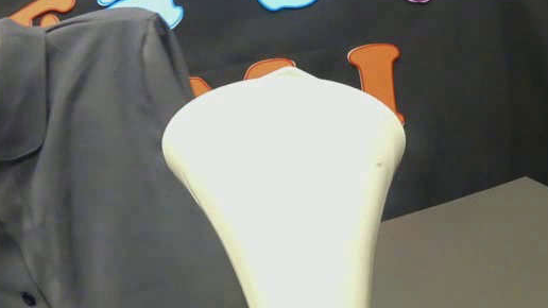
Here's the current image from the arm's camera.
Query: Checking: how far is the dark grey collared shirt at <75, 223> from my camera right now? Tell me briefly.
Result: Somewhere near 263 mm.
Query: camera to the grey cabinet at <511, 276> distance pls
Tell me briefly.
Result: That's 339 mm.
Query: Based on this photo, what's the distance between the dark grey collared shirt at <75, 223> and the cream-white garment steamer at <293, 223>? Tell me briefly.
Result: roughly 240 mm
Query: Need the camera-distance difference: the point at <408, 110> minus the cream-white garment steamer at <293, 223>. Tell me briefly.
Result: 1017 mm farther.
Query: The grey cabinet at <511, 276> to the point at <408, 110>, how far? Tell me briefly.
Result: About 877 mm, straight-line.
Query: How far back from the lens is the point at <223, 268>? Tell me briefly.
Result: About 283 mm.
Query: Is it the case that the point at <493, 102> lies farther from the camera than the point at <261, 214>?
Result: yep
